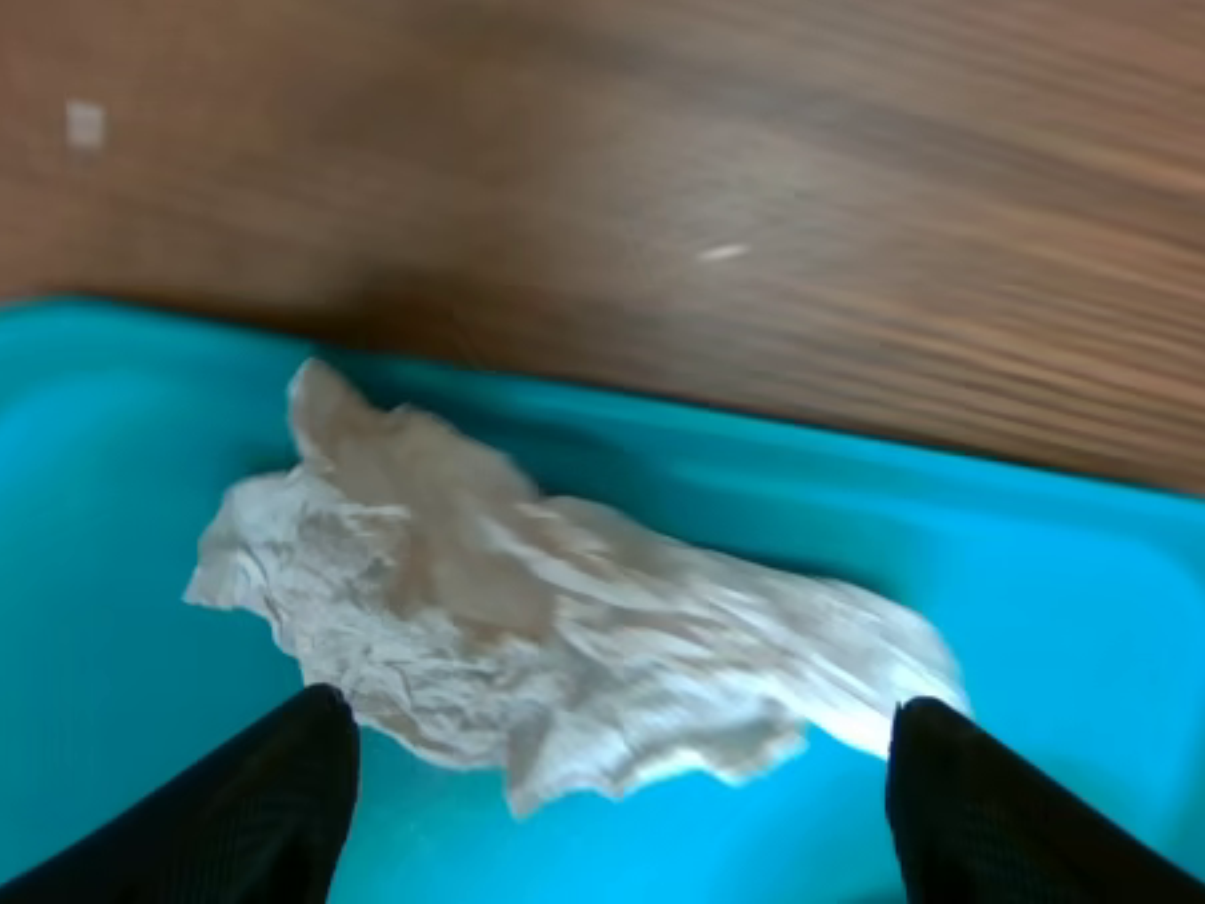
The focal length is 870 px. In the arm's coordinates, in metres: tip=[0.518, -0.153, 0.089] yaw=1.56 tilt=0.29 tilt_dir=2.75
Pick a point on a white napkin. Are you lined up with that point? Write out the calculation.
White napkin: at (561, 649)
Spot straight below the gripper: (581, 540)
Offset right in the image ≈ -0.005 m
Offset up in the image ≈ -0.019 m
Image right, in the arm's axes = (cos(yaw), sin(yaw)) = (cos(1.56), sin(1.56)) = (0.011, 1.000)
Image up, in the arm's axes = (-sin(yaw), cos(yaw)) = (-1.000, 0.011)
Move = offset right × image right + offset up × image up = -0.005 × (0.011, 1.000) + (-0.019) × (-1.000, 0.011) = (0.019, -0.005) m
New position = tip + move = (0.518, -0.153) + (0.019, -0.005) = (0.537, -0.158) m
Length of the move = √(0.019² + (-0.005)²) = 0.01965 m
Lined up (within 0.02 m)? 0.01965 < 0.02, so yes
